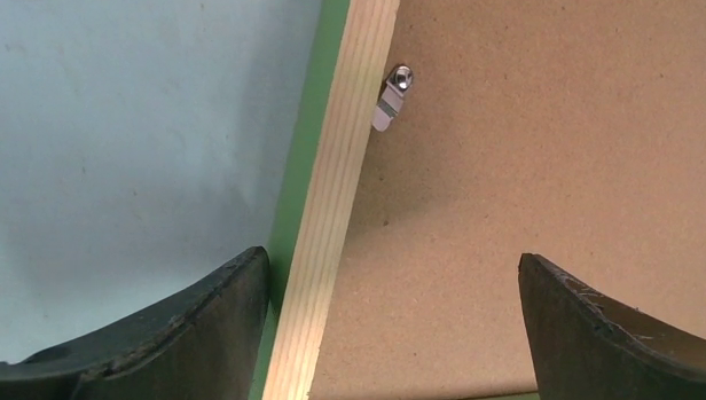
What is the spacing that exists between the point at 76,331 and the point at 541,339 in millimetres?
122

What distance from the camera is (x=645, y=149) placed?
22.1cm

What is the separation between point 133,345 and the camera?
0.269 feet

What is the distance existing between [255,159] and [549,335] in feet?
0.312

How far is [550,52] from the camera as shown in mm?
181

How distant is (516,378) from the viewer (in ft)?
0.703

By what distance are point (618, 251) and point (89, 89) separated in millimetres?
225

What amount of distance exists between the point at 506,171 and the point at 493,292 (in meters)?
0.050

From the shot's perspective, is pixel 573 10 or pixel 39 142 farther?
pixel 573 10

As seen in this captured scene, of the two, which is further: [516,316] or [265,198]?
[516,316]

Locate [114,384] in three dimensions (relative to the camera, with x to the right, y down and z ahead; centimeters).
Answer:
(-3.2, 2.5, 7.0)

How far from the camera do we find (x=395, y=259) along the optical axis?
0.171 metres

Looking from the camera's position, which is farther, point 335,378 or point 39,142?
point 335,378

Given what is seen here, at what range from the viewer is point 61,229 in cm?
13.2

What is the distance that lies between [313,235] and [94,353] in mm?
73

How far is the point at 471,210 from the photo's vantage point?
18.1 centimetres

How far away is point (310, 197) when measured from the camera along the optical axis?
0.463ft

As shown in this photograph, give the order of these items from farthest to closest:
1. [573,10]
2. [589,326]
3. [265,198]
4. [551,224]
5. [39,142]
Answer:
[551,224]
[573,10]
[265,198]
[39,142]
[589,326]

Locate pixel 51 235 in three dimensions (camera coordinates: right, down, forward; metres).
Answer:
(-0.075, 0.009, 0.131)

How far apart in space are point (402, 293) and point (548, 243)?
74 mm

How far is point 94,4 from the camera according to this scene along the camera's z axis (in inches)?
4.93

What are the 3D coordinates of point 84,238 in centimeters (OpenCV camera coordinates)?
(-6.9, 1.0, 13.5)

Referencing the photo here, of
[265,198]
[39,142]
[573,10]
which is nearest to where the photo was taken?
[39,142]
